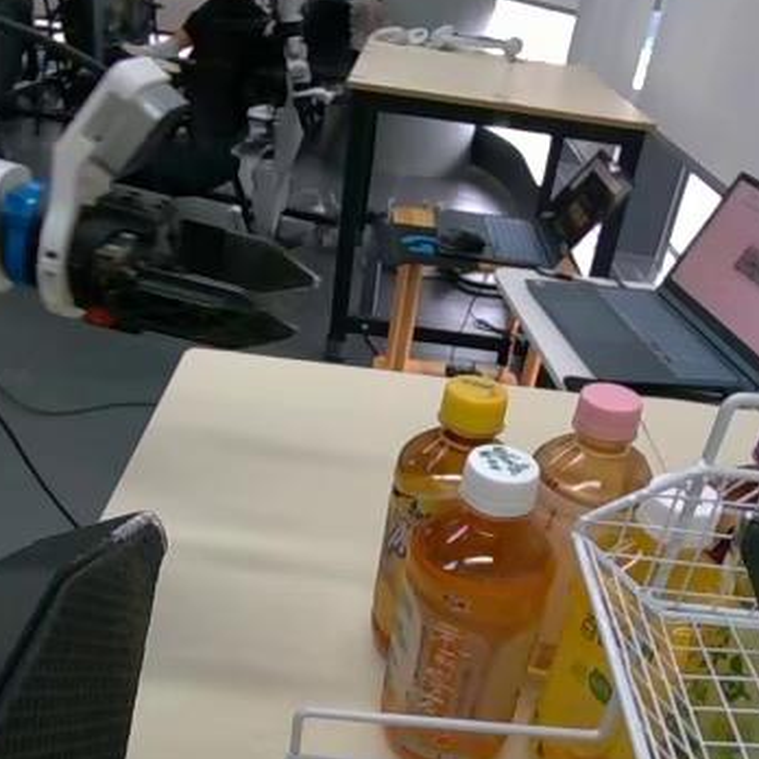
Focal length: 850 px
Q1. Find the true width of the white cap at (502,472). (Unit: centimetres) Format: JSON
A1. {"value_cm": 3.1}

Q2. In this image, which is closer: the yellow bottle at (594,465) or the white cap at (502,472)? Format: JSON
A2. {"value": "white cap"}

